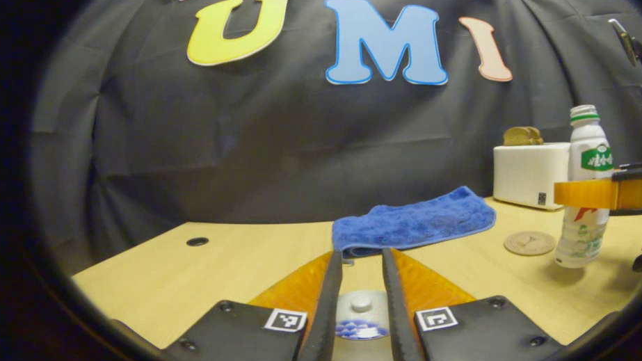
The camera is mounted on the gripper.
- Say how far the spot at pixel (389, 122) is from the wooden table at (204, 277). Give it in centimetres.
- 56.3 cm
- Camera-to-wooden table at (204, 277) range? Give it in centimetres.
- 30.8 cm
- Would you say the spot at pixel (552, 158) lies more than 17 cm from where the camera is?
- Yes
- Depth reading at the round coaster at (530, 243)? Give it in centimetres.
- 23.6 cm
- What's the straight distance from the blue cloth at (413, 223) over to the round coaster at (530, 243)? Give it in centimetres.
- 23.7 cm
